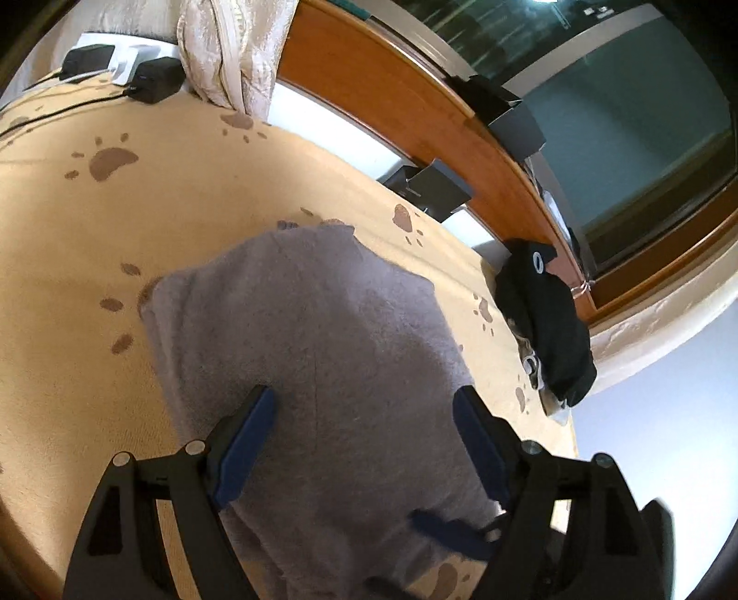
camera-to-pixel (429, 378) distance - 18.1 cm.
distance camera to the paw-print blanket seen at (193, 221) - 16.5 cm.
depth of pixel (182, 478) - 5.6 cm.
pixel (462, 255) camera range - 44.1 cm.
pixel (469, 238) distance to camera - 47.9 cm.
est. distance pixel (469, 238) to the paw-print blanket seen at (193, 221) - 44.9 cm.
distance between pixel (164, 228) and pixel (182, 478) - 16.0 cm.
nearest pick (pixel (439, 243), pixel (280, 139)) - Pixel (280, 139).
